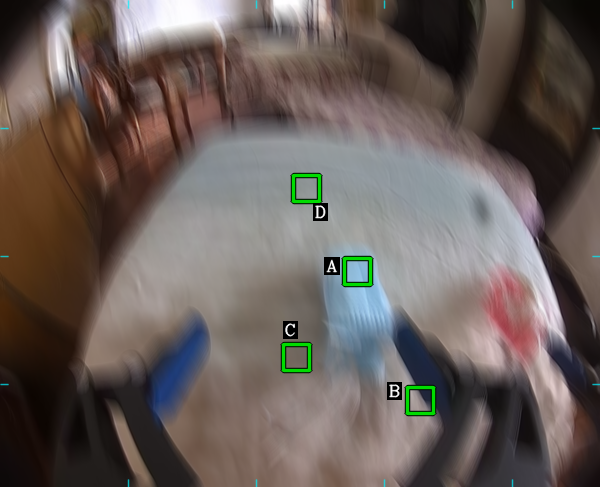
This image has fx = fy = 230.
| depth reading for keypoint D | 200 mm |
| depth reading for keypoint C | 118 mm |
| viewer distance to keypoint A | 126 mm |
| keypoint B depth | 102 mm |
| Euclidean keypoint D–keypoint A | 104 mm |
